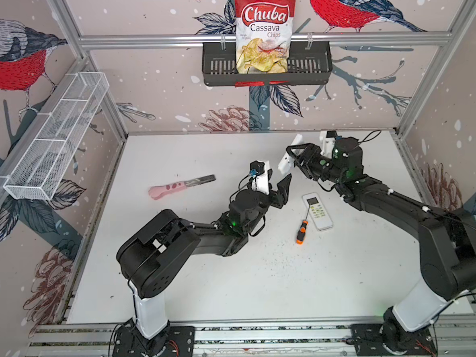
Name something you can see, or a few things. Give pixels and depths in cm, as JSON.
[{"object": "orange black screwdriver", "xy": [300, 236], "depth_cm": 91.5}, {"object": "pink handled knife", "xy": [161, 190], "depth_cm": 102.3}, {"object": "aluminium base rail", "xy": [314, 344], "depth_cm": 75.4}, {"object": "Chuba cassava chips bag", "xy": [265, 17], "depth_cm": 84.1}]
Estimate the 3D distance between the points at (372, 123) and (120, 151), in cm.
108.4
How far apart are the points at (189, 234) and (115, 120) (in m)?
0.863
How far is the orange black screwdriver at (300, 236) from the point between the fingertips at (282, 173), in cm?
22.0
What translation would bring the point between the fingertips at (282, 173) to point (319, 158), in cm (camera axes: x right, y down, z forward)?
9.6, -4.4, -5.7
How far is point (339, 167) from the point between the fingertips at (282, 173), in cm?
18.0
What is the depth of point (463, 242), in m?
0.511
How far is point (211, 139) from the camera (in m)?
1.270
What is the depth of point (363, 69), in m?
1.074
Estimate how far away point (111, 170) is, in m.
1.176
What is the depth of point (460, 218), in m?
0.491
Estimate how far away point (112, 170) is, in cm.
117.8
